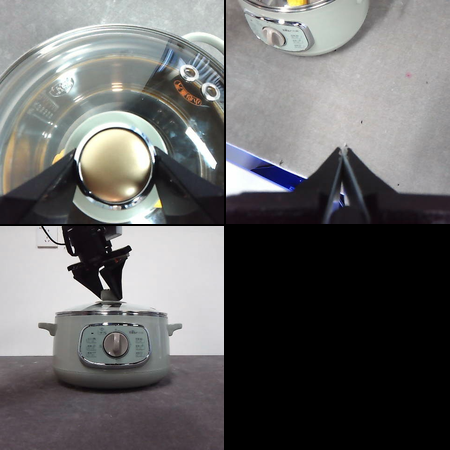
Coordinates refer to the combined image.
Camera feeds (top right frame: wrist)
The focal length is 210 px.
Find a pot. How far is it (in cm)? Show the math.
Location: (331, 27)
Endpoints: (250, 27), (360, 27)
Size in pixels = 360 − 250 = 110 px
Physical size ≈ 20.2 cm
Distance = focal length × physical size / size in pixels = 210 × 20.2 / 110 = 38.6 cm
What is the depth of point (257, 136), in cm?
39.4
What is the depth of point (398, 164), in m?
0.367
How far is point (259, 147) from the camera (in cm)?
38.8
